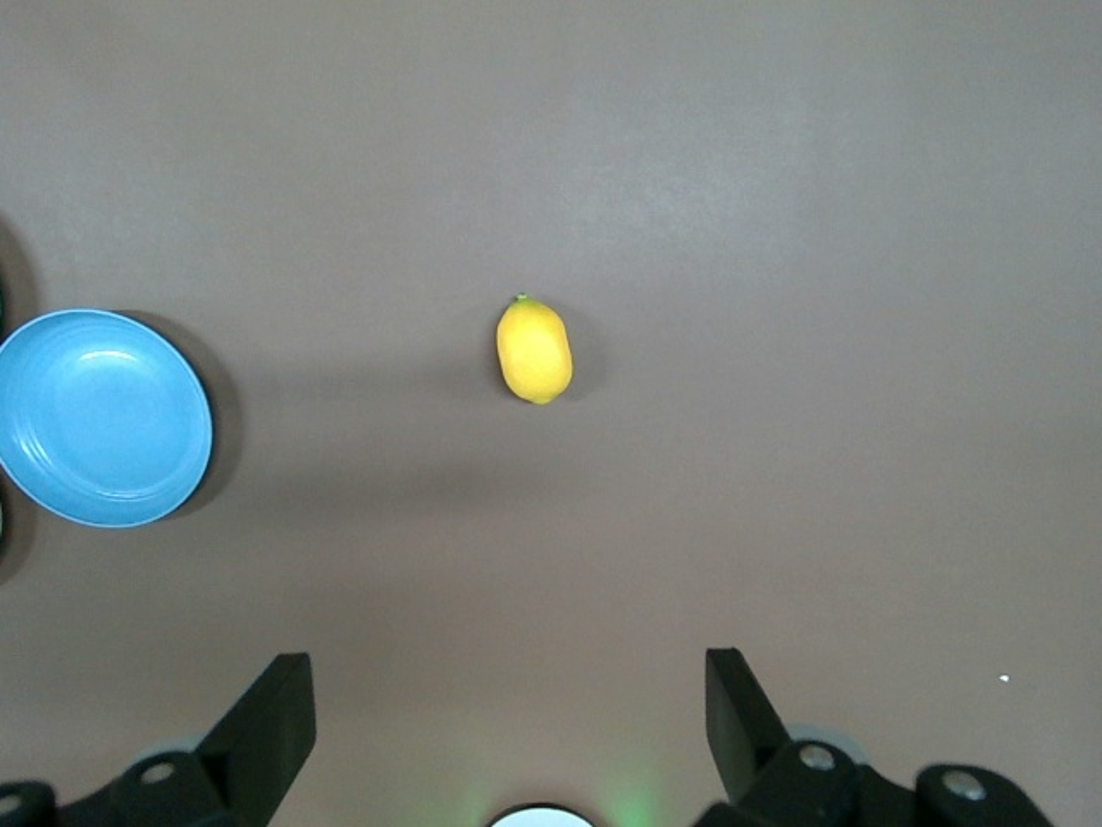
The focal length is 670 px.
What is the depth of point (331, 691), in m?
0.67
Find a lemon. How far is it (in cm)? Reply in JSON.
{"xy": [534, 345], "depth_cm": 53.2}
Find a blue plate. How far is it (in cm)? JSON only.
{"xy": [105, 412], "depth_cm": 59.4}
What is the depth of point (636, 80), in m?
0.55
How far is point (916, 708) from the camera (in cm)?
67.2
